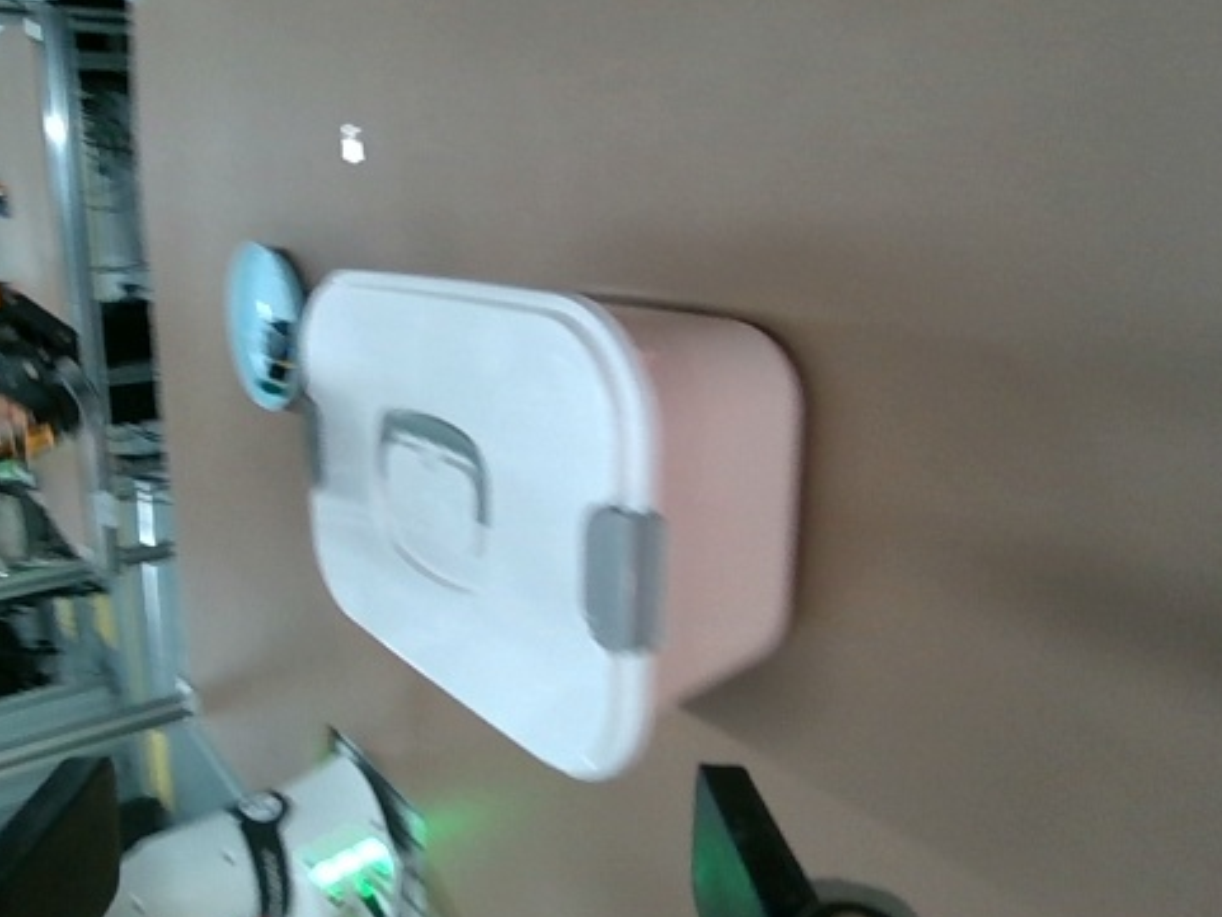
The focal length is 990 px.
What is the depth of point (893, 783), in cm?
49.7
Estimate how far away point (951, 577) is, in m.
0.454
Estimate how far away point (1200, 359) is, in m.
0.359
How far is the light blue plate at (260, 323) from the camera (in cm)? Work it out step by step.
Actual span ~ 18.1 cm
Edge pixels: (256, 403), (270, 246)
Span in pixels = sqrt((270 - 256)**2 + (403 - 246)**2) = 158 px
Distance = focal length * actual span / span in pixels = 990 * 18.1 / 158 = 113.4 cm
